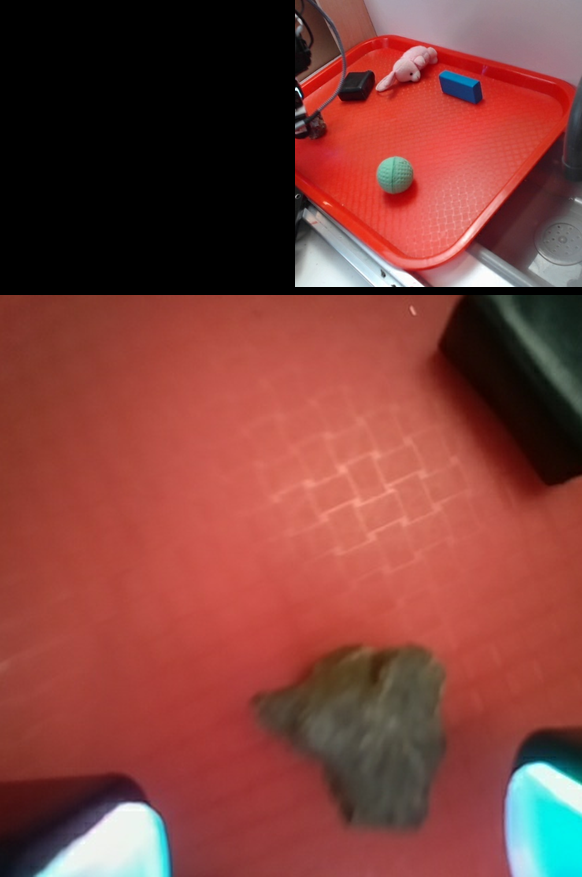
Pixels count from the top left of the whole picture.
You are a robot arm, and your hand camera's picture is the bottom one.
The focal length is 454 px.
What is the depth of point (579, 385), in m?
0.083
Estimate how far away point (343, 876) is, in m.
0.108
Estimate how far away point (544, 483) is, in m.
0.107
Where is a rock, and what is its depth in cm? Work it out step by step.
Location: (367, 731)
Opposite edges: (281, 737), (444, 737)
Span in the image = 444 - 281 = 163 px
Actual span ≈ 2.9 cm
Distance from the camera = focal length × actual span / span in the image = 454 × 2.9 / 163 = 8.1 cm
